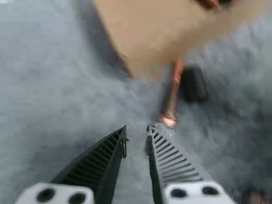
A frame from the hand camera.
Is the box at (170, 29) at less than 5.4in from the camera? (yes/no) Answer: no
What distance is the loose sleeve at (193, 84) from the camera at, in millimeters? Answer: 181mm
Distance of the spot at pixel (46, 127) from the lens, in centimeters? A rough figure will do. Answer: 22cm
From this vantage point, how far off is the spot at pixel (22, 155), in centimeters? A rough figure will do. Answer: 21cm
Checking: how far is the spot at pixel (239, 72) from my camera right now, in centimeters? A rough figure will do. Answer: 19cm
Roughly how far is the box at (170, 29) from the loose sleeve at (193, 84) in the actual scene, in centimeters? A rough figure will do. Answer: 8cm
